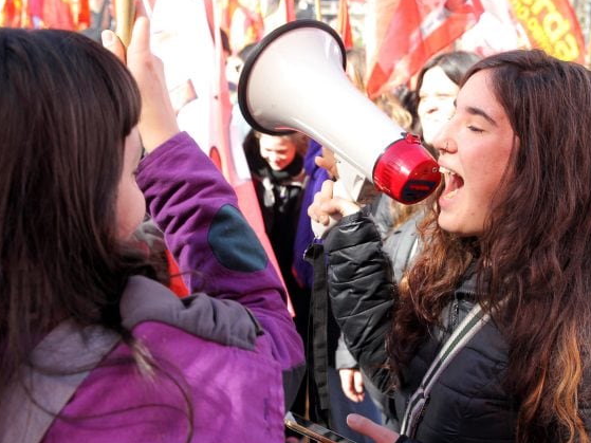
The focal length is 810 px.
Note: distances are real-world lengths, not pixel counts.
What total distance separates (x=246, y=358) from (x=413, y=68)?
3.54m

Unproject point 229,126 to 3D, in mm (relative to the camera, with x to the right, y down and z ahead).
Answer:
(-306, -445, 3809)

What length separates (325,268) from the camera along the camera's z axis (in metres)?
2.15

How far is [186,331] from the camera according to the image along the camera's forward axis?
0.93 meters

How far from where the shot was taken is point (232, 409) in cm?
94

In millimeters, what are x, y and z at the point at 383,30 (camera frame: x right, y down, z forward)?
(474, -1033, 4355)

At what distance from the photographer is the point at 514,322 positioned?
1457mm

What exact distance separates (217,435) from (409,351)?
3.07ft

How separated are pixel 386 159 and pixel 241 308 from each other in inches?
33.5

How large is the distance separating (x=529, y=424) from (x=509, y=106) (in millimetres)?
622

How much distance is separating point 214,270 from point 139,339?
0.27 m

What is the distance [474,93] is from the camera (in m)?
1.68

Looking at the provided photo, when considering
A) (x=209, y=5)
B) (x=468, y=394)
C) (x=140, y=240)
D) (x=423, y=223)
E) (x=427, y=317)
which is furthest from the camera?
(x=209, y=5)

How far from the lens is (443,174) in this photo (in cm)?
186

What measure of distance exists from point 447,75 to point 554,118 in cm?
179

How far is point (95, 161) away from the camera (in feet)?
3.09

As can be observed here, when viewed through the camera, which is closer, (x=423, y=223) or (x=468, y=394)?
(x=468, y=394)

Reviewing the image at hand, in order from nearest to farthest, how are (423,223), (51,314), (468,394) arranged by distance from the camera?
(51,314) → (468,394) → (423,223)

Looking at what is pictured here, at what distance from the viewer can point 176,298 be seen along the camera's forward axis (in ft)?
3.13

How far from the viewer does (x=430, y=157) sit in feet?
5.84

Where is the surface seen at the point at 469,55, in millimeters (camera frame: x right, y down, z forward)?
(736, -701, 3392)

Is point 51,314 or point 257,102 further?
point 257,102

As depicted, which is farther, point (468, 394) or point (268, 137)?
point (268, 137)
